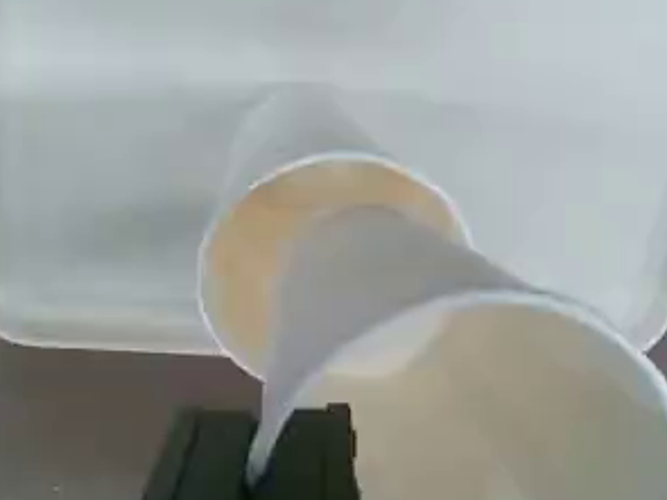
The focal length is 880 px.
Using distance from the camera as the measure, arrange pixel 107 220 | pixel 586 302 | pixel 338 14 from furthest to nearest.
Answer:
pixel 586 302 → pixel 107 220 → pixel 338 14

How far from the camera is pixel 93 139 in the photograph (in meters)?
0.324

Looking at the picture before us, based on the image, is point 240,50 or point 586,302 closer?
point 240,50

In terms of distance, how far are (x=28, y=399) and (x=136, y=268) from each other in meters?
0.079

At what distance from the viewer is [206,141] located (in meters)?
0.330

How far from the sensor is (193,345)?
0.370 m

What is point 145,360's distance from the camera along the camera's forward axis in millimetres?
373

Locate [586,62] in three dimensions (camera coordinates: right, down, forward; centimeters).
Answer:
(9.9, -7.3, 33.7)

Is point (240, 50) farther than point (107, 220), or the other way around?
point (107, 220)

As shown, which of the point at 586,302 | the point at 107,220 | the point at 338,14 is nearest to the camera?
the point at 338,14

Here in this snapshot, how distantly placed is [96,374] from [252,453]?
0.260 m

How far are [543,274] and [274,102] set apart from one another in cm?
14.0

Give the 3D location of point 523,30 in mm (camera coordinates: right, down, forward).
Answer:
(72, -84, 328)

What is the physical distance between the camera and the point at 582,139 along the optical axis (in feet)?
1.153

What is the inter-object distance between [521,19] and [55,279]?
208mm

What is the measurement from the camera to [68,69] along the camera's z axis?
12.24 inches

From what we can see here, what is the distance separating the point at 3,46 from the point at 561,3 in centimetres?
20.6

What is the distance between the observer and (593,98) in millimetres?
344

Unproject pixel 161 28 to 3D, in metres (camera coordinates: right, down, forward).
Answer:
(-0.062, -0.080, 0.309)

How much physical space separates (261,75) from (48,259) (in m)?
0.111

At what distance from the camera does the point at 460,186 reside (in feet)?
1.159

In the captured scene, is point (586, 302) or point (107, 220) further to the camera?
point (586, 302)

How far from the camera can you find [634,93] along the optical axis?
0.346m
